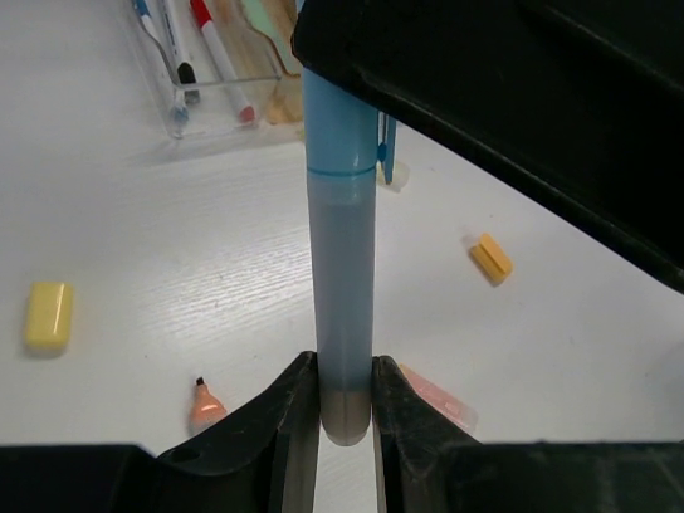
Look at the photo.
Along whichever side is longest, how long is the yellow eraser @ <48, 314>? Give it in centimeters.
Best guess, 4.6cm.
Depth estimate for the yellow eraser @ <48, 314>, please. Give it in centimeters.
29.5cm.
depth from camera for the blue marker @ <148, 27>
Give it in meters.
0.385m, roughly.
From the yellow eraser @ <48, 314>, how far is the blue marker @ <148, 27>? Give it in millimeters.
Around 245mm, point to point.
